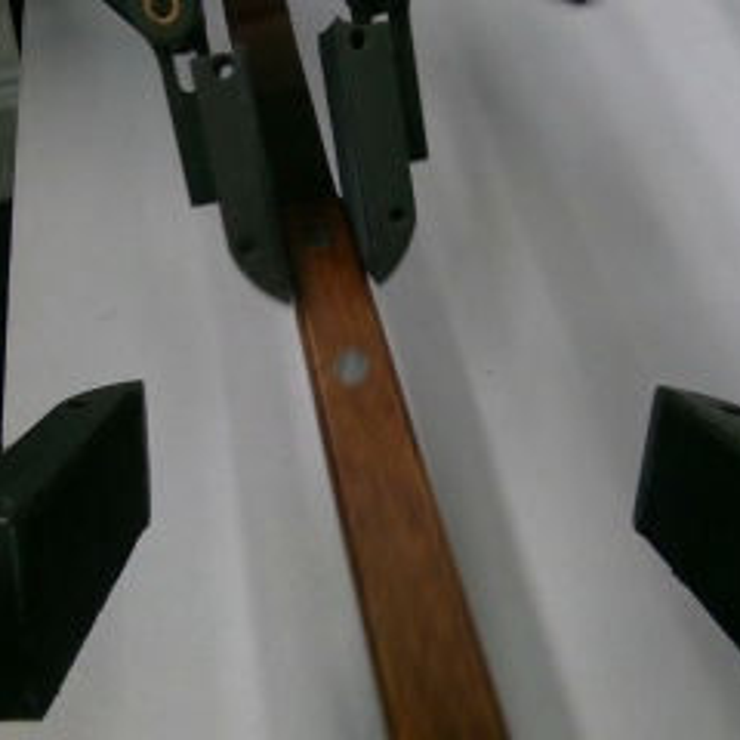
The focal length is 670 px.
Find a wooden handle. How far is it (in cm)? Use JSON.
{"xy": [430, 664], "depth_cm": 8.7}
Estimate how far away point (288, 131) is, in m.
0.130
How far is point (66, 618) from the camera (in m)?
0.069
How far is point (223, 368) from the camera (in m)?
0.185
